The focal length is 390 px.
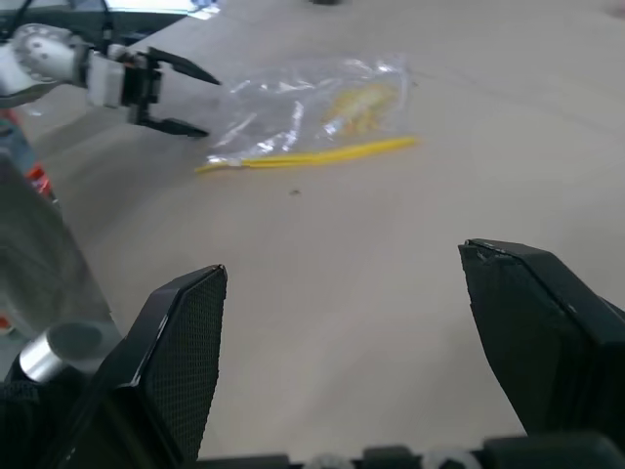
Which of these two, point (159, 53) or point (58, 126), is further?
point (58, 126)

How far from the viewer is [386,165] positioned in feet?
1.124

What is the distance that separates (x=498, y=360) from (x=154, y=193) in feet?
1.229

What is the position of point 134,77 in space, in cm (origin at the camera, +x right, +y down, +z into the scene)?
(-17.7, -16.0, 39.4)

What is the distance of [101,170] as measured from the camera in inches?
17.65

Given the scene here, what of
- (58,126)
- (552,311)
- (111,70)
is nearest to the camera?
(552,311)

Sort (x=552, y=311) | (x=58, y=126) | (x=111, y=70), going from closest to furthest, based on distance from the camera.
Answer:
(x=552, y=311), (x=111, y=70), (x=58, y=126)

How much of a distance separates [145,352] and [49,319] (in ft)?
3.217

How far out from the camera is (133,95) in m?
0.400

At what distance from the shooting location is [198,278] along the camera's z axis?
8.6cm

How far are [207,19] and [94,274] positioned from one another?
2.001ft

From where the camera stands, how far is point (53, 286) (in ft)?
2.789

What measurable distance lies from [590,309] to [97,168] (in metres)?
0.497

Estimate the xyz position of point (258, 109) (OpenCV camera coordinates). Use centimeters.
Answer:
(-5.7, -14.3, 44.7)

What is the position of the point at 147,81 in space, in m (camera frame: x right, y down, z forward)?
(-0.164, -0.157, 0.397)

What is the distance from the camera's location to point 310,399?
0.224 meters

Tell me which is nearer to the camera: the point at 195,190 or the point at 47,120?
the point at 195,190

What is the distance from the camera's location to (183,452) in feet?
0.222

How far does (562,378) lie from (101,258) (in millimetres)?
364

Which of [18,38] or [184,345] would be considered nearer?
[184,345]

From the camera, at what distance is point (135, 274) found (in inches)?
12.76

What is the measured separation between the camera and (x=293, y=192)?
1.140 feet

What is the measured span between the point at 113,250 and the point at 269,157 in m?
0.168
